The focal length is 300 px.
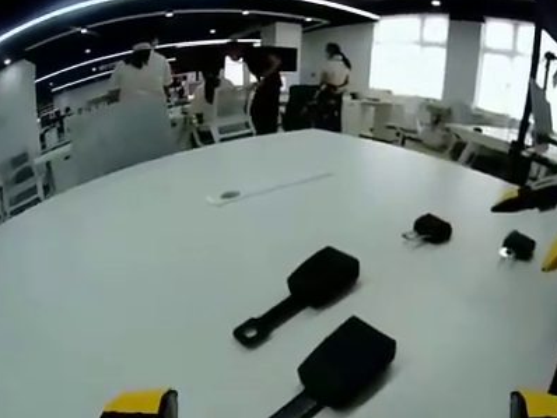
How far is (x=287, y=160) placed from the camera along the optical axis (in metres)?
0.81

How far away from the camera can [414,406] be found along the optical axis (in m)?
0.17

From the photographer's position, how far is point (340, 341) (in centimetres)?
21.0

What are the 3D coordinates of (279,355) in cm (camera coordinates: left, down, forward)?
(0.3, 12.7, 23.7)

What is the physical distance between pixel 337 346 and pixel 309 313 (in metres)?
0.08

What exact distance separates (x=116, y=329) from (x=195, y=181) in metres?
0.46

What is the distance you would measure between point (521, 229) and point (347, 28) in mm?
6885

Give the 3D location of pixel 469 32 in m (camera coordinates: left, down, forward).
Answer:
(-3.019, -3.252, 3.688)

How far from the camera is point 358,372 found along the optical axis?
186 mm

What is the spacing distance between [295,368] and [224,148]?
855 millimetres

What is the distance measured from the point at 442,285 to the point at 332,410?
0.21 metres

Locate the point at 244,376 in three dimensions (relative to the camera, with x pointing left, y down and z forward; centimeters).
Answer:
(3.4, 13.8, 21.9)

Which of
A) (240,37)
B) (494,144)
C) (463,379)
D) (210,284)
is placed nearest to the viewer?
(463,379)

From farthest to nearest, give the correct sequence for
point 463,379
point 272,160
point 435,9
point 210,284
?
point 435,9, point 272,160, point 210,284, point 463,379

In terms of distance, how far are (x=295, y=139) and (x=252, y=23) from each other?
659.7cm

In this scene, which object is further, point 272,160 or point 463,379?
point 272,160

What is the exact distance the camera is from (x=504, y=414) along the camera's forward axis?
0.463 feet

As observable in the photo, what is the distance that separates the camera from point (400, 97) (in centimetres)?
482.7

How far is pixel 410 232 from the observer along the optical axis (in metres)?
0.42

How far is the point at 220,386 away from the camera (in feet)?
0.69

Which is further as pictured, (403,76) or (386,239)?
(403,76)

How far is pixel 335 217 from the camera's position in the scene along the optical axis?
1.565ft

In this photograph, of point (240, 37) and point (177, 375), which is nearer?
point (177, 375)
